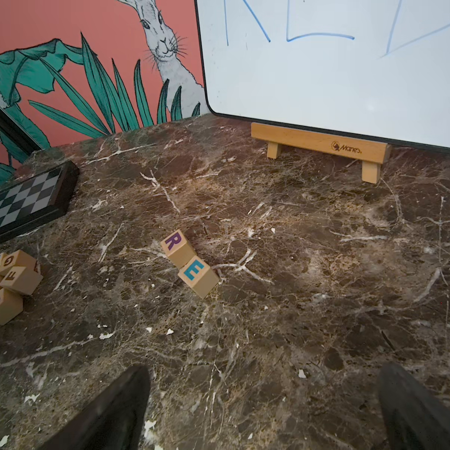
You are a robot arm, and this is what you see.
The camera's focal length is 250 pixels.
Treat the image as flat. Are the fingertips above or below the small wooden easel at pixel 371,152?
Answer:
Below.
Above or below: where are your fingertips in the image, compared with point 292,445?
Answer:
Above.
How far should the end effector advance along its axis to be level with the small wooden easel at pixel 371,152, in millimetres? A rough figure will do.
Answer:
228 mm.
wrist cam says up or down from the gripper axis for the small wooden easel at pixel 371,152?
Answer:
Up.
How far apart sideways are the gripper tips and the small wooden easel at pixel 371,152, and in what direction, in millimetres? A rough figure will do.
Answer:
124 mm right.
